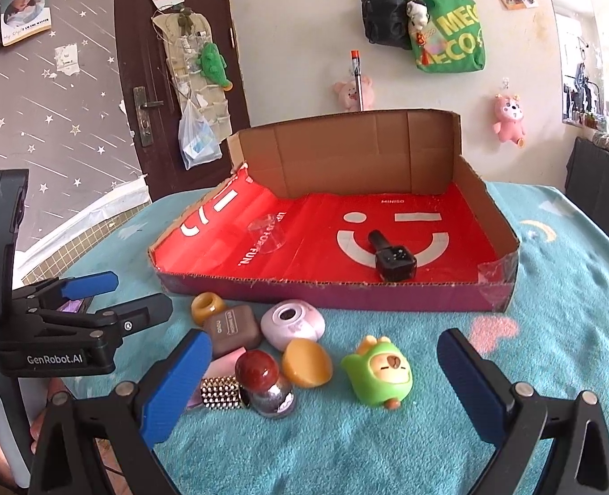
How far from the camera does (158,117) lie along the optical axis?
37.59 inches

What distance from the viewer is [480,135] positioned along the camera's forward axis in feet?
3.44

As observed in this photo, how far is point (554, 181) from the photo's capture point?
3.119ft

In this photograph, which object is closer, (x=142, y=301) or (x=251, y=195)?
(x=142, y=301)

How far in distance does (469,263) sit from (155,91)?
124.2 cm

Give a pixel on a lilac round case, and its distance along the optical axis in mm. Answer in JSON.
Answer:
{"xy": [294, 320], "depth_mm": 205}

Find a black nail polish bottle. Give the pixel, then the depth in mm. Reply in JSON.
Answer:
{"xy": [392, 258], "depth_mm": 250}

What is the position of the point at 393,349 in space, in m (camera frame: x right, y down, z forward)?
(0.056, 0.065, 0.159)

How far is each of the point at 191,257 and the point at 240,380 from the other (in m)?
0.22

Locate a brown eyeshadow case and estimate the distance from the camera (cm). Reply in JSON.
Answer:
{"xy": [233, 329], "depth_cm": 21.7}

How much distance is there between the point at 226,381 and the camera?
16.6 centimetres

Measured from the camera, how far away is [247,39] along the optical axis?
4.004ft

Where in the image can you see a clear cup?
[269, 233]

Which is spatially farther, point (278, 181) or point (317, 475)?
point (278, 181)

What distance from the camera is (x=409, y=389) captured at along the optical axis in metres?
0.14

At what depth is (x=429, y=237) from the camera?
306 millimetres

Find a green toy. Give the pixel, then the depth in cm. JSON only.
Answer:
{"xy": [381, 374], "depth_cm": 14.4}

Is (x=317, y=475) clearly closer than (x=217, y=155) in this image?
Yes

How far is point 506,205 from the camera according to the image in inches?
13.76

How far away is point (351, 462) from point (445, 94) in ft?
4.55

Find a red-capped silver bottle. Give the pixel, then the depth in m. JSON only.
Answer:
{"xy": [267, 385], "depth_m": 0.143}

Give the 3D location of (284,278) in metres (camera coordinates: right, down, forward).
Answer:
(-0.021, 0.032, 0.283)

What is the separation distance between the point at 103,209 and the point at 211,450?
914mm
